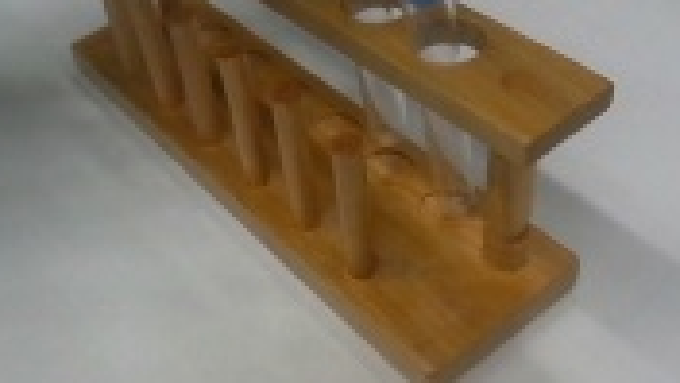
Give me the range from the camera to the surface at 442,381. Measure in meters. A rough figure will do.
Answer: 0.26
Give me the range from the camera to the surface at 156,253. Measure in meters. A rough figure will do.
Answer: 0.31
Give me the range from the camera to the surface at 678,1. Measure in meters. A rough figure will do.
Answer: 0.40
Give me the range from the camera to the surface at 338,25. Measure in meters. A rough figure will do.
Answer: 0.26
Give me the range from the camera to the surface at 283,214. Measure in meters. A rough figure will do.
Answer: 0.30
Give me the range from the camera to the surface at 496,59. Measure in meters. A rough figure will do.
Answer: 0.24
